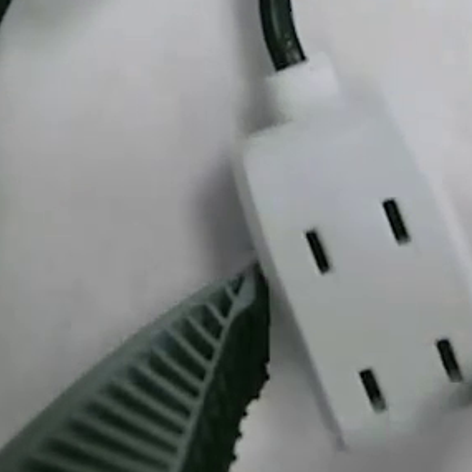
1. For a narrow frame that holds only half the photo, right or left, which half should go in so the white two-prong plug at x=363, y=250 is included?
Right.
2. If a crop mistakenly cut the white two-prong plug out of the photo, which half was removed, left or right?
Right.
